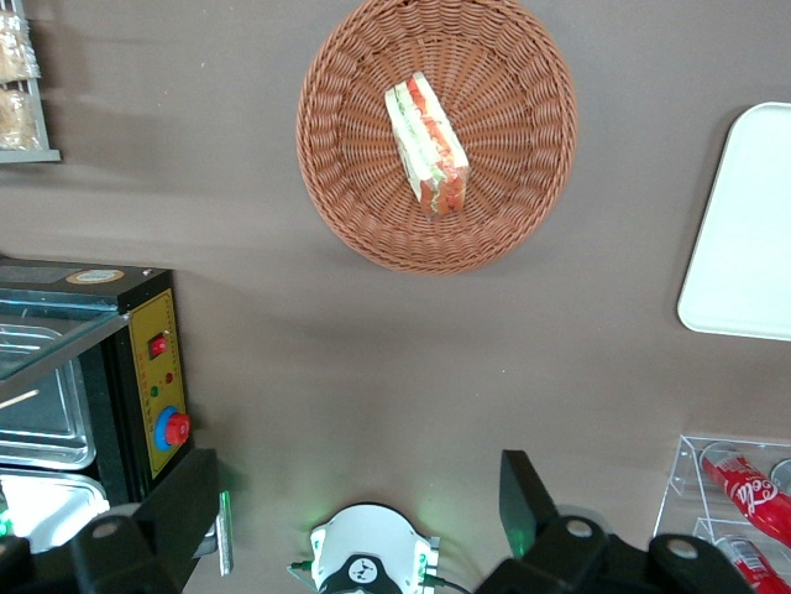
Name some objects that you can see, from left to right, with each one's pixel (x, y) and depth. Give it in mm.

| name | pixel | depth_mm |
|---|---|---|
| metal baking tray | [48, 430] | 621 |
| wrapped sandwich | [436, 167] | 441 |
| brown wicker basket | [501, 79] | 520 |
| clear plastic bin | [693, 504] | 692 |
| white tray | [738, 282] | 580 |
| red soda bottle | [742, 552] | 592 |
| red soda bottle | [753, 493] | 569 |

